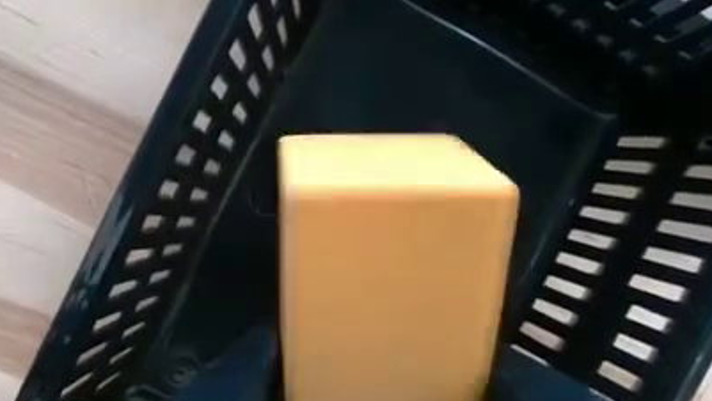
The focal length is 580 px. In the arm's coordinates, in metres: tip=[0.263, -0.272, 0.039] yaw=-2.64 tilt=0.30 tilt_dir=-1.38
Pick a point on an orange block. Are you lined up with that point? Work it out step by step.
Orange block: at (389, 329)
Spot straight below the gripper: (370, 348)
Offset right in the picture ≈ -0.003 m
Offset up in the picture ≈ 0.011 m
Picture right, in the arm's axes = (cos(yaw), sin(yaw)) = (cos(-2.64), sin(-2.64)) = (-0.877, -0.481)
Picture up, in the arm's axes = (-sin(yaw), cos(yaw)) = (0.481, -0.877)
Move = offset right × picture right + offset up × picture up = -0.003 × (-0.877, -0.481) + 0.011 × (0.481, -0.877) = (0.008, -0.008) m
Goal = tip + move = (0.263, -0.272) + (0.008, -0.008) = (0.271, -0.280) m
Length of the move = √(0.008² + (-0.008)²) = 0.011 m
Lined up (within 0.02 m)? 0.011 < 0.02, so yes
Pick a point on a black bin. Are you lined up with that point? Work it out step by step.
Black bin: at (659, 125)
Spot straight below the gripper: (370, 348)
Offset right in the picture ≈ 0.075 m
Offset up in the picture ≈ 0.048 m
Picture right, in the arm's axes = (cos(yaw), sin(yaw)) = (cos(-2.64), sin(-2.64)) = (-0.877, -0.481)
Picture up, in the arm's axes = (-sin(yaw), cos(yaw)) = (0.481, -0.877)
Move = offset right × picture right + offset up × picture up = 0.075 × (-0.877, -0.481) + 0.048 × (0.481, -0.877) = (-0.043, -0.078) m
Goal = tip + move = (0.263, -0.272) + (-0.043, -0.078) = (0.220, -0.350) m
Length of the move = √((-0.043)² + (-0.078)²) = 0.089 m
Lined up (within 0.02 m)? 0.089 ≥ 0.02, so no
